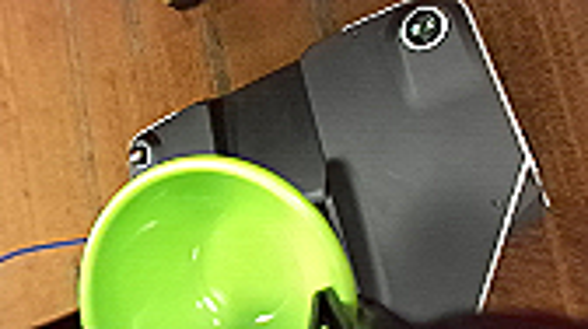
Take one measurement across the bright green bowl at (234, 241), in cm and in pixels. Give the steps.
Real size ≈ 11.2 cm
Endpoints: (89, 241), (334, 241)
Apparent size = 334 - 89 = 245 px
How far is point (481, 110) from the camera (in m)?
0.395
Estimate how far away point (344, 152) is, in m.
0.465
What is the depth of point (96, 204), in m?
1.103
